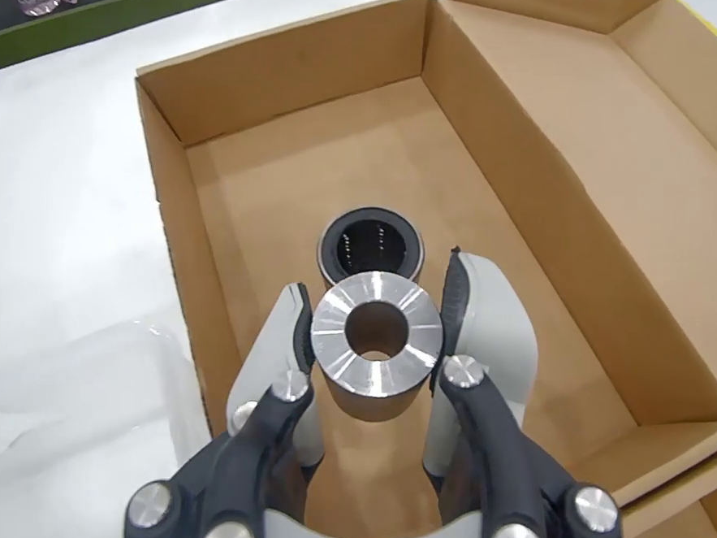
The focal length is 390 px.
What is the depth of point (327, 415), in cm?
21.9
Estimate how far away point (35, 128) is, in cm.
31.1
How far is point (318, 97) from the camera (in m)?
0.30
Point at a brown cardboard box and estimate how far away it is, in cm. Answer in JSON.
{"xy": [259, 188], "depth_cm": 27.9}
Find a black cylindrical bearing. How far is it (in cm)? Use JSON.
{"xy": [328, 248], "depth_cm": 18.4}
